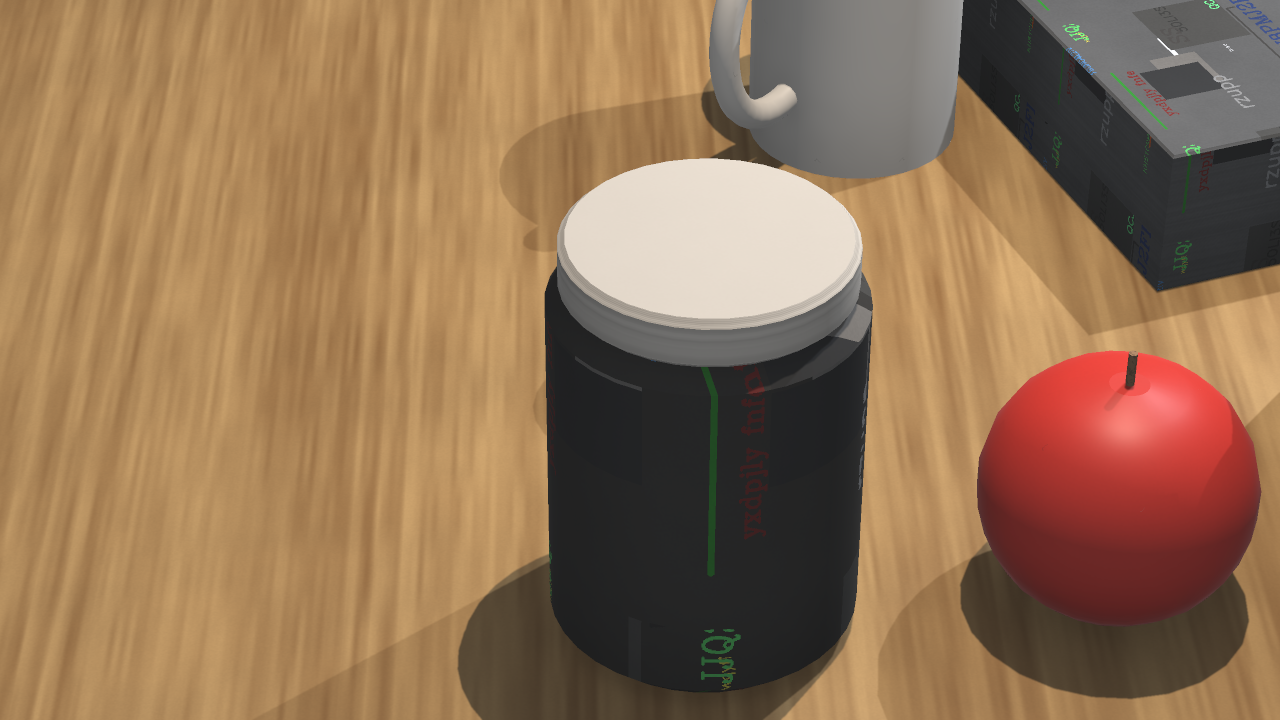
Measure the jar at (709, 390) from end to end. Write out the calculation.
Physical size: about 14.3 cm
Endpoints: (709, 159), (709, 691)
Size in pixels = 691 - 159 = 532 px
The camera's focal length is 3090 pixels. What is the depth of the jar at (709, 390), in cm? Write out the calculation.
Depth = focal length * physical size / size in pixels = 3090 * 14.3 / 532 = 83.1 cm
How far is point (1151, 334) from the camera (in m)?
0.983
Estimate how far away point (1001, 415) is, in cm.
85.6
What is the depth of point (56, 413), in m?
0.947
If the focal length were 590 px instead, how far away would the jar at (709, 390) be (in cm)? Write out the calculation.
Depth = focal length * physical size / size in pixels = 590 * 14.3 / 532 = 15.9 cm
